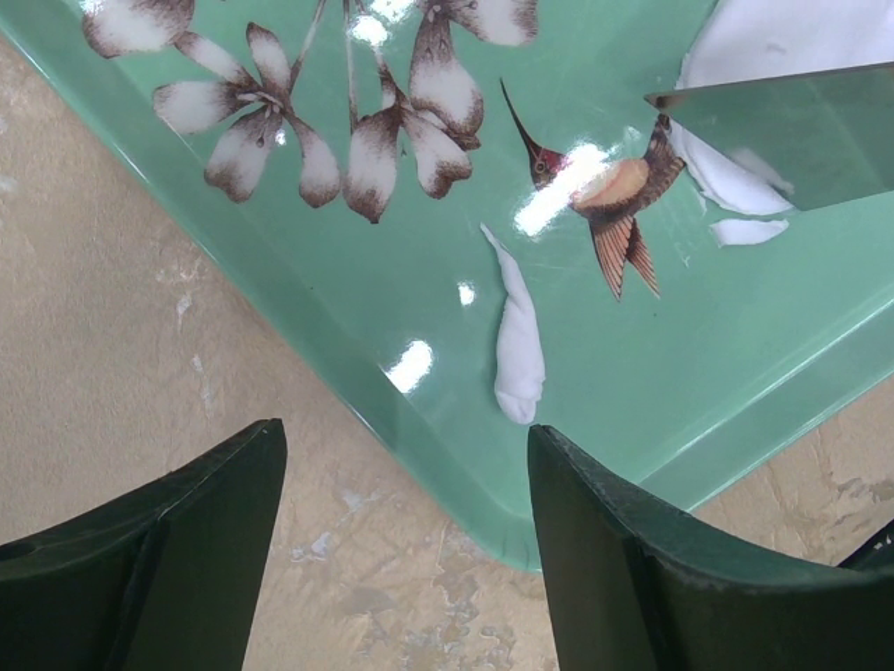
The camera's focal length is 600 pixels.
Reading the camera's view from left to right, is the gripper reached before the scraper? Yes.
If the robot turns its camera a little to the left, does the scraper move toward the middle of the view? No.
Which side border of the image, left or right, has more space between it and the green tray at pixel (696, 376)? Left.
